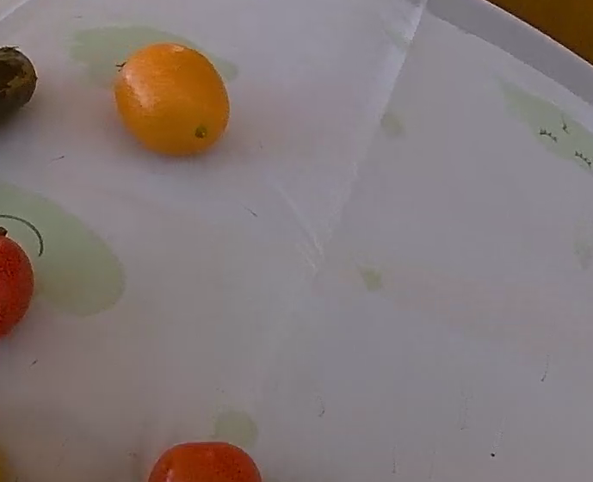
<question>Along the viewing direction, how far away is the point at 72,374?</question>
<answer>around 121 mm</answer>
<question>Along the viewing direction, how far away is the point at 395,140?</question>
<answer>around 198 mm</answer>
<question>Along the viewing direction, how far away is the point at 305,268?</question>
<answer>around 155 mm</answer>
<question>Along the viewing direction, how far away is the point at 89,156?</question>
<answer>around 163 mm</answer>
<question>Along the viewing direction, how far away is the point at 306,32?</question>
<answer>around 228 mm</answer>
